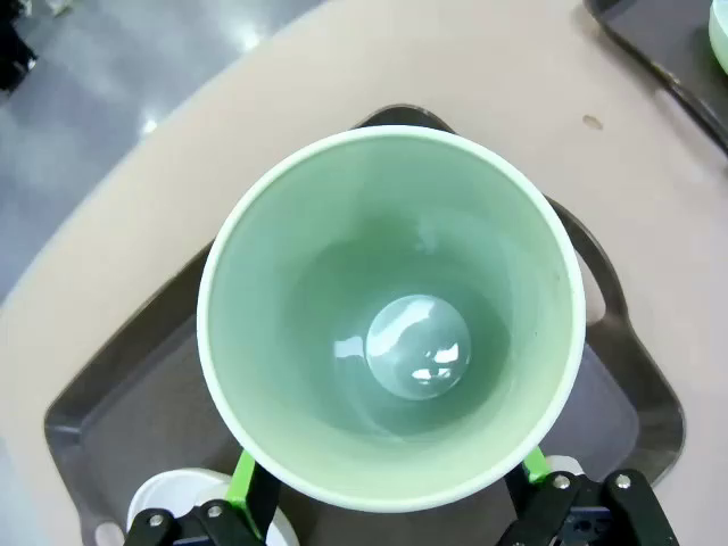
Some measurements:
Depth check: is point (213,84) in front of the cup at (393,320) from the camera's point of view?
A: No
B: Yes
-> A
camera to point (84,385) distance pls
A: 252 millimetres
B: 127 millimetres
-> A
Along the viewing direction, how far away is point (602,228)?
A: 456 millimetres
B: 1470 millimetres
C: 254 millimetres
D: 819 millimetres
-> C
